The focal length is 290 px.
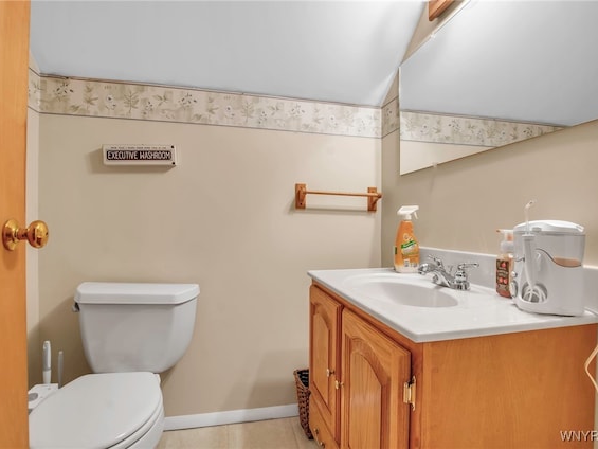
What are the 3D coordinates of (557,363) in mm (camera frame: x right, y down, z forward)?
(557, 301, 662)

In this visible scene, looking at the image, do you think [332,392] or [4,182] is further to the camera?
[332,392]

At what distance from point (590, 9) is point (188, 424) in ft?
6.96

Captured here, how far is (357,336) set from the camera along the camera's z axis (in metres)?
0.83

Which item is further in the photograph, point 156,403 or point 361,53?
point 361,53

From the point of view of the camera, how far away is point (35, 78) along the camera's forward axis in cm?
126

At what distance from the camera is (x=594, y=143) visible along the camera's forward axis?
2.50 ft

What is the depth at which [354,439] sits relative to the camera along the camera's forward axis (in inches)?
33.6

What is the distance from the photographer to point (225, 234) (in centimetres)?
149

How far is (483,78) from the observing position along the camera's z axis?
1.07 metres

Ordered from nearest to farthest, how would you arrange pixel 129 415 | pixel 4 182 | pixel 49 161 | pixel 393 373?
pixel 4 182, pixel 393 373, pixel 129 415, pixel 49 161

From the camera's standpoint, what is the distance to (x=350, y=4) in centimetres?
130

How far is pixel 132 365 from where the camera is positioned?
123cm

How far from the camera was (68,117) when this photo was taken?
1.32 m

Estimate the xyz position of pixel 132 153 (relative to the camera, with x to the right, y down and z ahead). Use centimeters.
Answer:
(-80, -34, 135)

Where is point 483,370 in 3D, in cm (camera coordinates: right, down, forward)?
(37, 29, 61)

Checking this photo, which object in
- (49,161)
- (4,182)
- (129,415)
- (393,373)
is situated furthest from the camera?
(49,161)

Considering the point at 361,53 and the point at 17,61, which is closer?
the point at 17,61

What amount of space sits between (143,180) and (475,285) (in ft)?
4.86

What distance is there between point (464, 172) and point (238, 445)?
5.06 feet

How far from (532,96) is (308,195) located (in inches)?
37.8

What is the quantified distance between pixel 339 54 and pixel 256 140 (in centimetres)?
58

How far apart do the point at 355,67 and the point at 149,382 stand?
1.68 m
